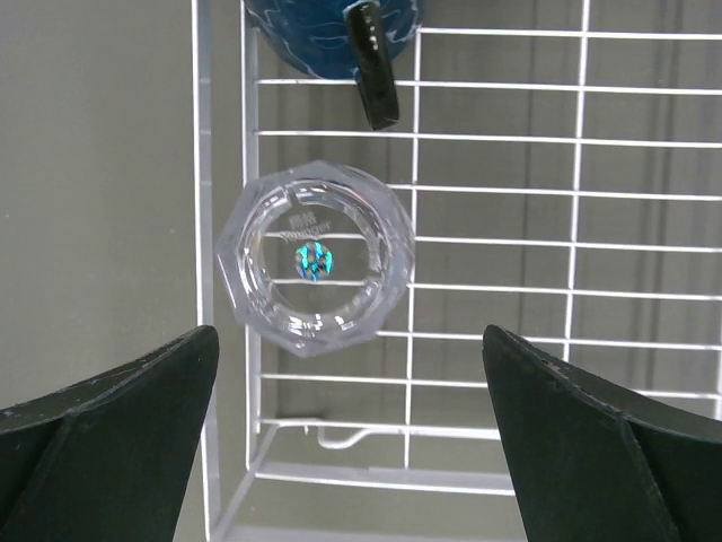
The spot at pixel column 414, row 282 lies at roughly 280 millimetres from the camera.
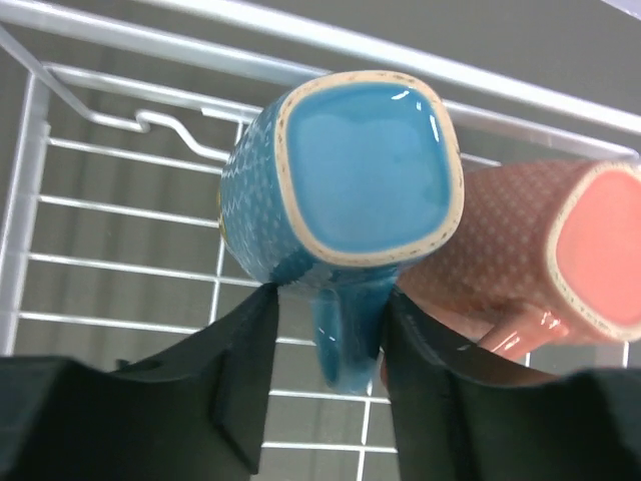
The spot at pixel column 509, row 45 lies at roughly 283 millimetres from the camera.
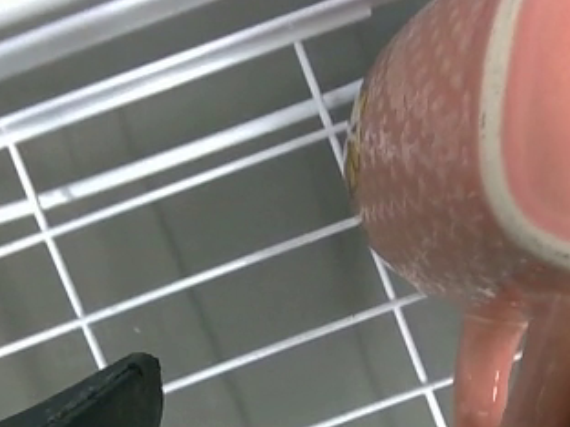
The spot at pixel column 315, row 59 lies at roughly 244 millimetres from the camera.
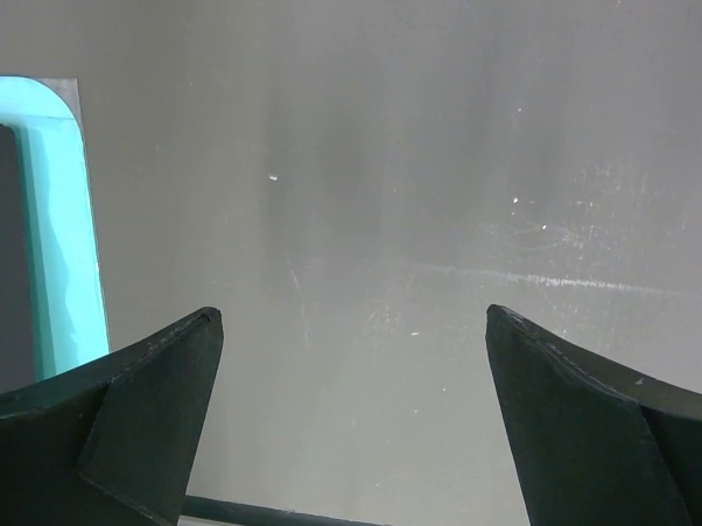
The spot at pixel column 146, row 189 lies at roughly 262 millimetres from the camera.
